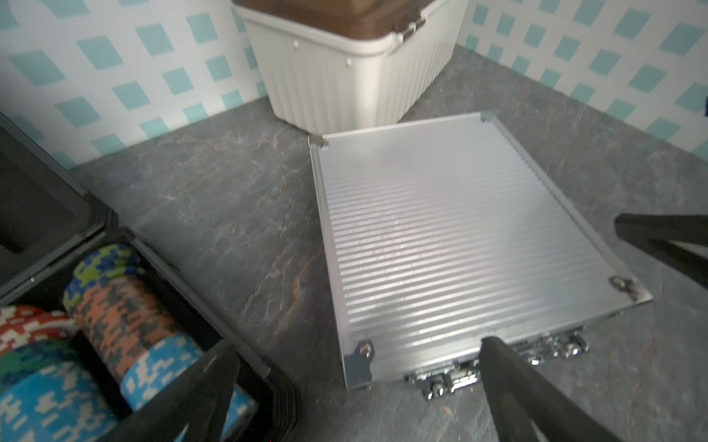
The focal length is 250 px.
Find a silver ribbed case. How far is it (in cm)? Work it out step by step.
Pixel: (463, 251)
Edge pixels: (327, 263), (586, 222)
Apparent span = √((586 - 327)² + (263 - 222)²) = 262 px
Real span ≈ 21.1 cm
Depth = focal length · real span / apparent span = 250 · 21.1 / 262 = 20.1 cm
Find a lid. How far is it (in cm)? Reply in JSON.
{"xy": [357, 19], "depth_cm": 20.2}
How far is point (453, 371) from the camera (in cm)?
17.6
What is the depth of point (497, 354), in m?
0.083
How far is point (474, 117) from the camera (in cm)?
27.6
